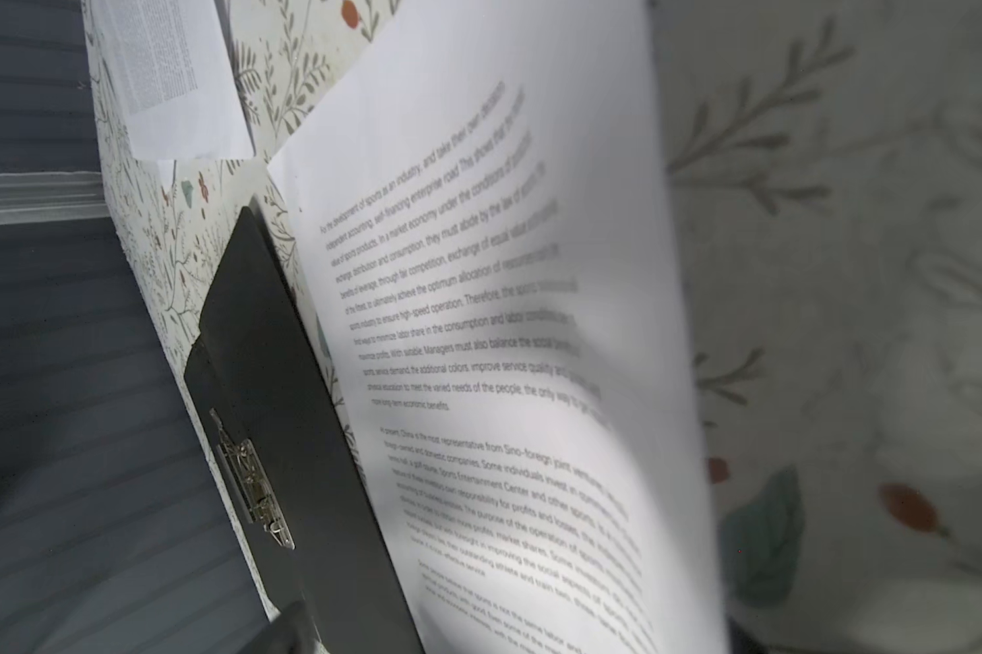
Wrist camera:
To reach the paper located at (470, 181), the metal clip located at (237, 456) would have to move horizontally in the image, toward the right.
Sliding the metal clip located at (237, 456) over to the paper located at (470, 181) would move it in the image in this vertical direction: up.
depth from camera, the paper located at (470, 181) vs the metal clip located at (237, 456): closer
